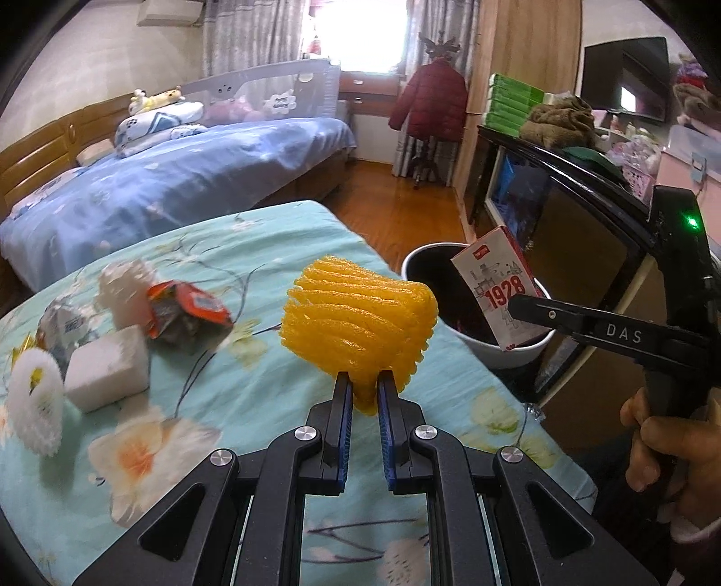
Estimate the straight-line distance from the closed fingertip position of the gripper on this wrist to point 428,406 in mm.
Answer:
66

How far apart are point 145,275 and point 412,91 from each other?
6.893 feet

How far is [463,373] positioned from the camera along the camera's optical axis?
19.5 centimetres

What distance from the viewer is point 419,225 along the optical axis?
4.968 ft

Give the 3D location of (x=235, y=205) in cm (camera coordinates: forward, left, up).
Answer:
(68.1, 36.4, 29.0)

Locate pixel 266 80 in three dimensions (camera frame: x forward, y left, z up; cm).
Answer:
(137.3, 69.6, 162.2)

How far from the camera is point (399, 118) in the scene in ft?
5.442

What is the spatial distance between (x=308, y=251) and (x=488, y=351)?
209mm

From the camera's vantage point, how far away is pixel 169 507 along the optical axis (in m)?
0.041

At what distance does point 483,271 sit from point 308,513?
19.5cm

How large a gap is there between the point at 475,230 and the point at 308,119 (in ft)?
3.721

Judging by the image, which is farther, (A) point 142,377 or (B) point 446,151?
(B) point 446,151

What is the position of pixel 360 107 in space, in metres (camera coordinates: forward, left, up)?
(2.037, 0.043, 1.825)

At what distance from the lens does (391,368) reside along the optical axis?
0.389 feet

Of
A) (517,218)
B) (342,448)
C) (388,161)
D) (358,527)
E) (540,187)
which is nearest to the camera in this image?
(342,448)

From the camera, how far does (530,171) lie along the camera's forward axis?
0.671 metres

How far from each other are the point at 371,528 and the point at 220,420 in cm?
11.1

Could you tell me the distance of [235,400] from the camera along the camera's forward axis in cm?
16.1

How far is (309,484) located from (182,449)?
0.123 m

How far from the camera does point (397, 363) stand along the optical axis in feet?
0.396

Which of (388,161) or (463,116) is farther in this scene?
(388,161)

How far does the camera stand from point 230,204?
0.661 metres

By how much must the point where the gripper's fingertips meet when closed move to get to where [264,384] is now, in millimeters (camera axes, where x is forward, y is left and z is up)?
(43, 67, -15)

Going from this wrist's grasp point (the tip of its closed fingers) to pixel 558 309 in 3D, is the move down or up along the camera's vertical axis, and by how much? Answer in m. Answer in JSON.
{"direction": "up", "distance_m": 0.035}

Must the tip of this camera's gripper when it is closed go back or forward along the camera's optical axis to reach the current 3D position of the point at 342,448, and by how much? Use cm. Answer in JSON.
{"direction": "back", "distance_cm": 5.6}

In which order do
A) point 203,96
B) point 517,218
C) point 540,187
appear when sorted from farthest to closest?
1. point 203,96
2. point 517,218
3. point 540,187
